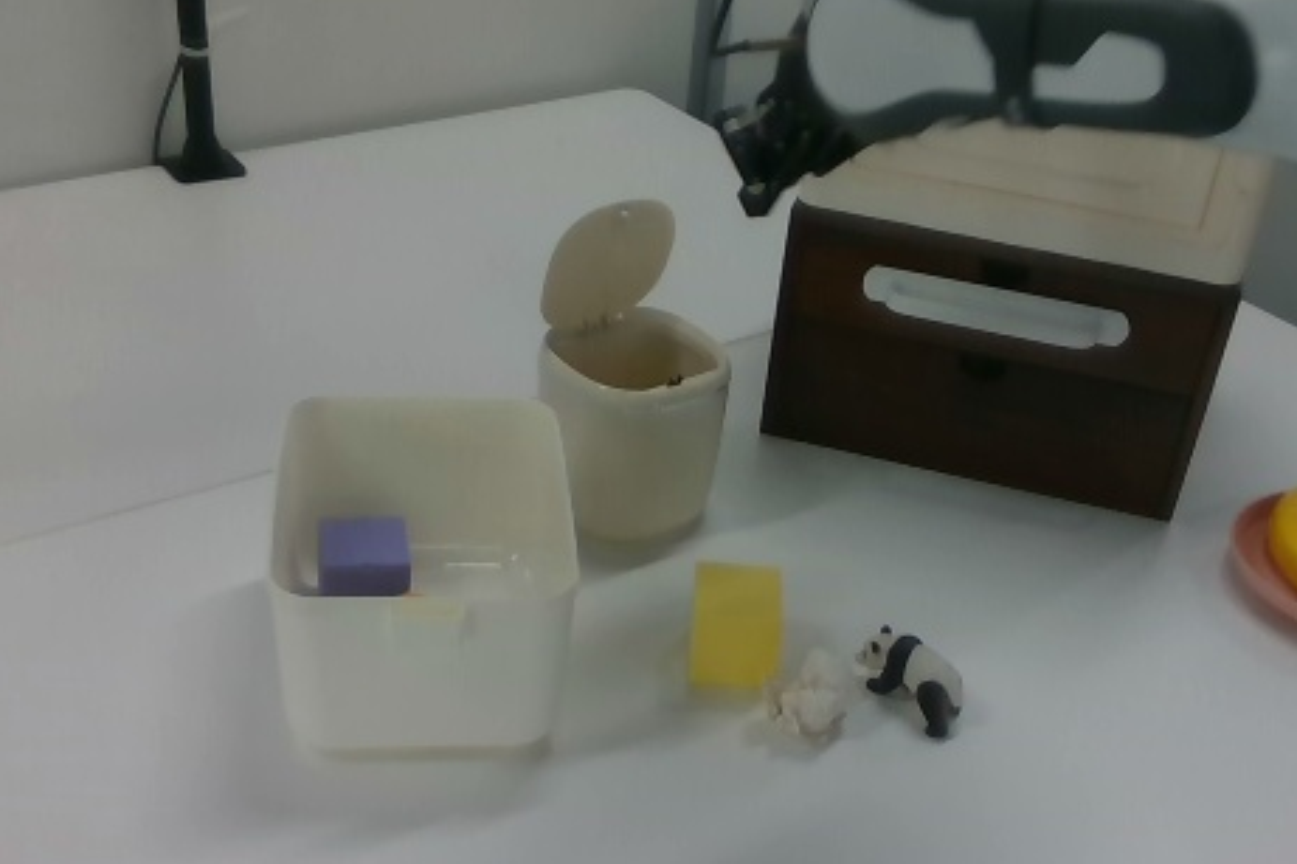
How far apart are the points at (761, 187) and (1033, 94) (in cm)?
37.6
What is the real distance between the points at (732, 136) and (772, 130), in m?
0.03
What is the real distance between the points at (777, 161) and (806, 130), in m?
0.04
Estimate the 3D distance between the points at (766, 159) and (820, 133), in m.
0.05
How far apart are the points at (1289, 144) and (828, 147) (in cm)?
41.9
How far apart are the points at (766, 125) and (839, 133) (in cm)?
5.3
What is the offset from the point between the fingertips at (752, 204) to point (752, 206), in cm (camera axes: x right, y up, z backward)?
-0.1, -0.4, 1.4
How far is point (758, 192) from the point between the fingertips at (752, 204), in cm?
2.7
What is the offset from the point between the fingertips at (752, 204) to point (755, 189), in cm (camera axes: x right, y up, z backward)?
0.0, 0.4, 3.2
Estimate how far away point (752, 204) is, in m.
1.17
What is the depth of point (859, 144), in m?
1.14
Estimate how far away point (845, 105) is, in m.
0.87
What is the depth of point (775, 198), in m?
1.16
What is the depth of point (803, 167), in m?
1.14
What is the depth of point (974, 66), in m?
0.81
